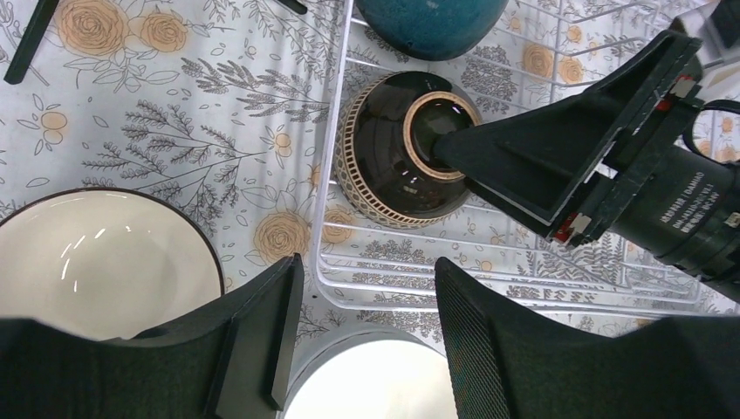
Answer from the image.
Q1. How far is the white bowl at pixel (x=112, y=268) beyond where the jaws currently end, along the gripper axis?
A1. 44 millimeters.

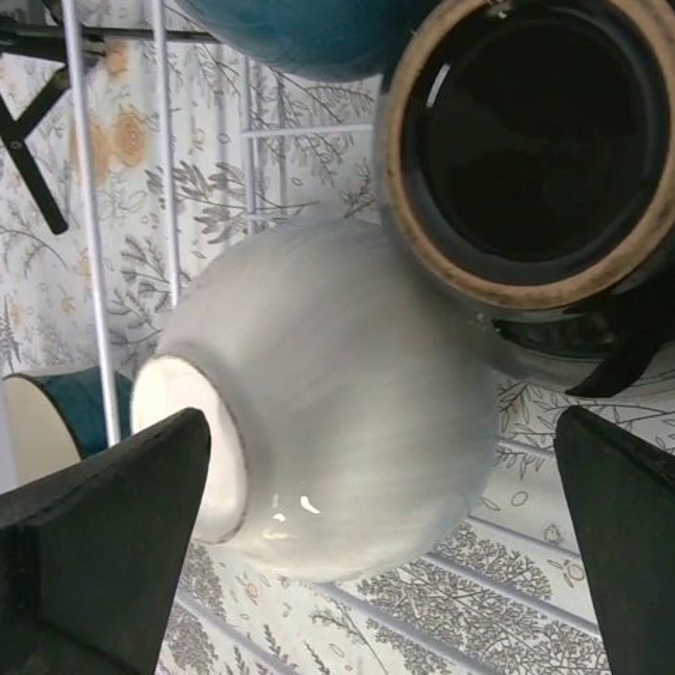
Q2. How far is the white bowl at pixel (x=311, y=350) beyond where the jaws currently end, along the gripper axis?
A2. 13 millimeters.

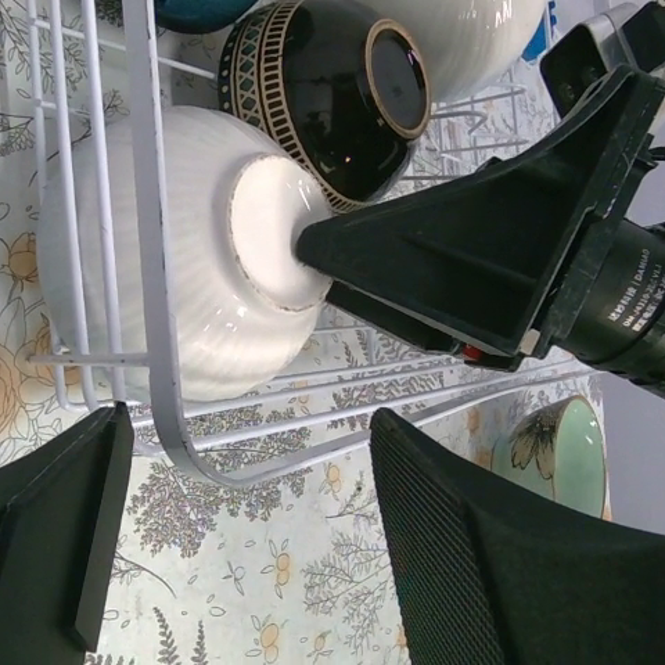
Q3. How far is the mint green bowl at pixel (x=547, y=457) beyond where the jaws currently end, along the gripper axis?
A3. 131 millimeters.

